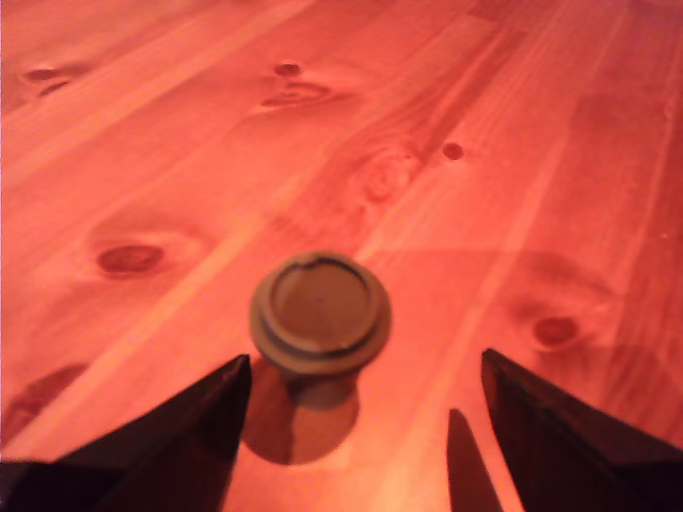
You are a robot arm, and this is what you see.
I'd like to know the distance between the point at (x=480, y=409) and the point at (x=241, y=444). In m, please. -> About 0.07 m apart.
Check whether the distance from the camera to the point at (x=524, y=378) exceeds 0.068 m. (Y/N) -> Y
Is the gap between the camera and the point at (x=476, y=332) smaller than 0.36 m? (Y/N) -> Y
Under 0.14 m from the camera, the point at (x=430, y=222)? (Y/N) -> N
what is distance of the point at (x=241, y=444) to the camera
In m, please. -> Close to 0.14 m.
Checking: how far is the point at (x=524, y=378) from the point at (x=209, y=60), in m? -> Close to 0.25 m.
